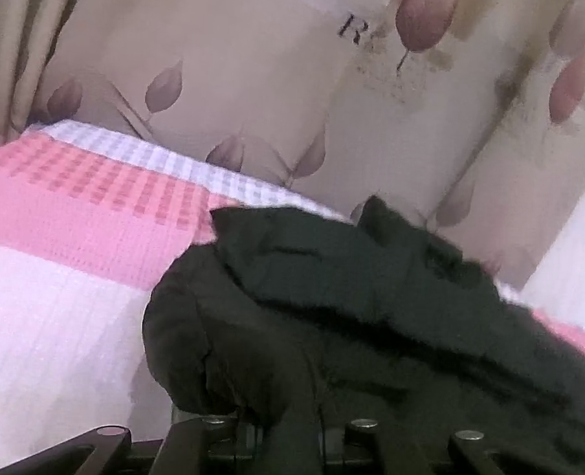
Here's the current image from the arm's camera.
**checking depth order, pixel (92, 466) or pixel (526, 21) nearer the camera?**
Pixel (92, 466).

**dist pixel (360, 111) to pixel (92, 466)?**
69.0 centimetres.

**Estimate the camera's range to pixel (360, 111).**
70.7 centimetres.

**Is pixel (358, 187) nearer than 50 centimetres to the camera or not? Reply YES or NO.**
NO.

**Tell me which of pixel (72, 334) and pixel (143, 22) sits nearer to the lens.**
Pixel (72, 334).

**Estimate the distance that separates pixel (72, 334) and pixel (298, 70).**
54.4 centimetres.

